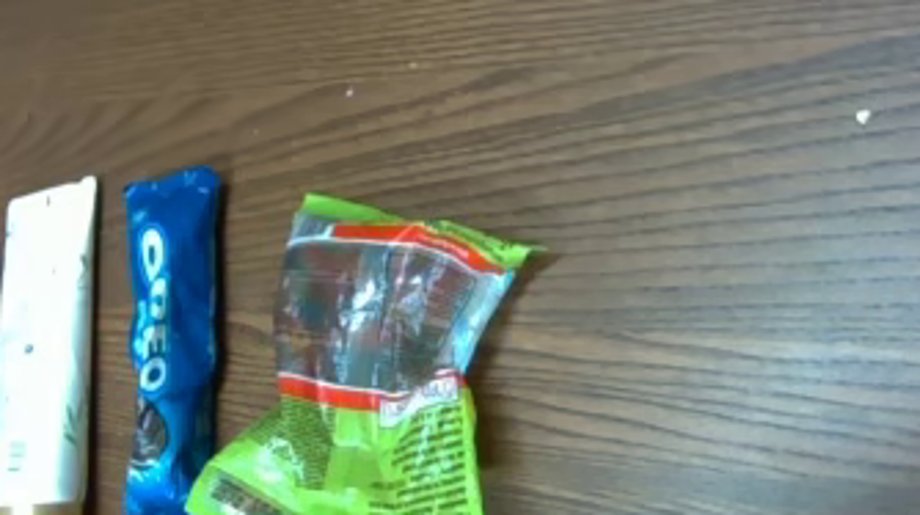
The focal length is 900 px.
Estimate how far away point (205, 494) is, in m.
0.400
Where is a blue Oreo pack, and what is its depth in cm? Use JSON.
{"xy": [172, 202], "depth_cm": 47.0}
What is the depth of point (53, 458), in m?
0.489
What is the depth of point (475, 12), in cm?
42.6
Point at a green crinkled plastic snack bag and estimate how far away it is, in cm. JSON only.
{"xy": [348, 475], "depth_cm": 39.0}
